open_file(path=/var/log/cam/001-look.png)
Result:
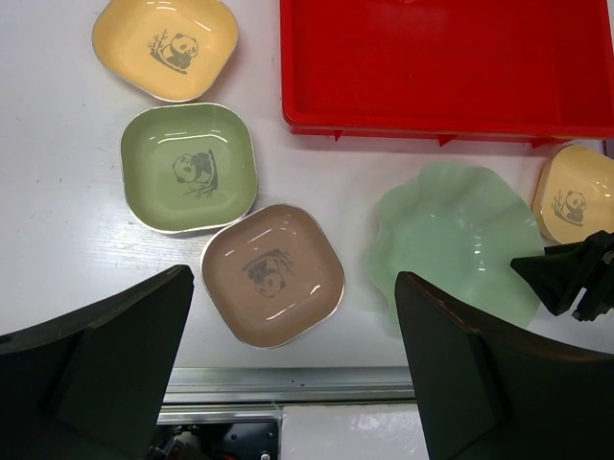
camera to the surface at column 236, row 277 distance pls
Roughly 44.1 cm from the viewpoint.
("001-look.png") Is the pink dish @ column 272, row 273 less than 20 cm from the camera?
No.
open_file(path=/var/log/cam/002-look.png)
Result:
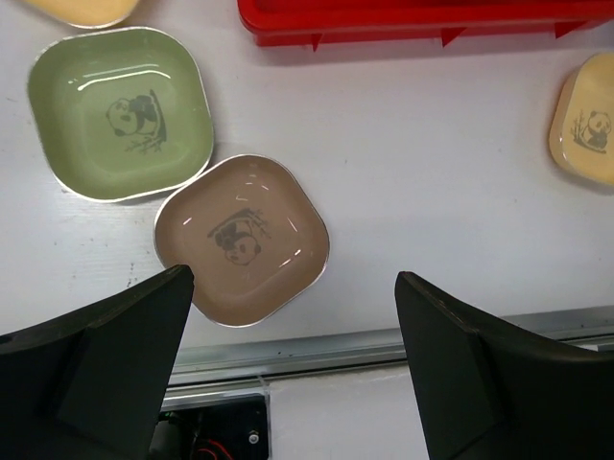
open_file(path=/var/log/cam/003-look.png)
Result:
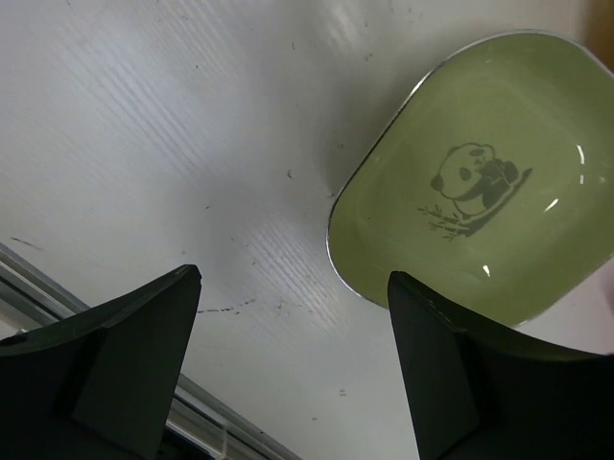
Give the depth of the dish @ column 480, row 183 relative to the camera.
Depth: 20.6 cm.
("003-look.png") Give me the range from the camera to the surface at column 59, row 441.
Estimated at 7.1 cm.
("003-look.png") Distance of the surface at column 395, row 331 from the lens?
Around 13.4 cm.
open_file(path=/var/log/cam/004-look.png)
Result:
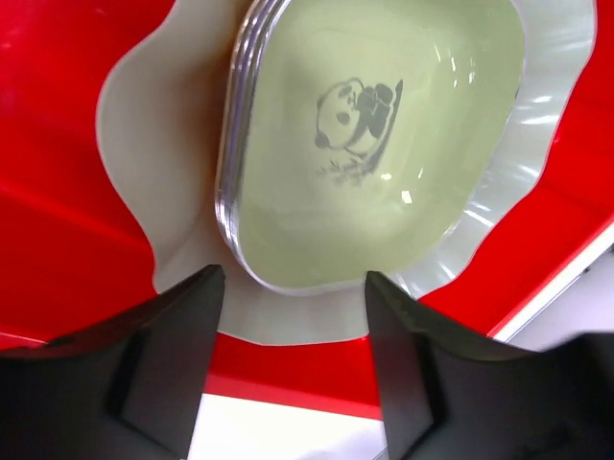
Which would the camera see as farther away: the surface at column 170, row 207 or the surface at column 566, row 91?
The surface at column 566, row 91 is the farther one.
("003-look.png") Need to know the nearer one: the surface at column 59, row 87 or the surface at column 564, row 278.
That's the surface at column 59, row 87.
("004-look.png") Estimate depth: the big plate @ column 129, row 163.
11.6 cm.
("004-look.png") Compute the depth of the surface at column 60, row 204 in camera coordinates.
Somewhere near 17.2 cm.
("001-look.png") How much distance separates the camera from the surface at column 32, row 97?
I'd estimate 42.4 cm.
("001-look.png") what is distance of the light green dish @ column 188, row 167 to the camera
I'd estimate 44.5 cm.
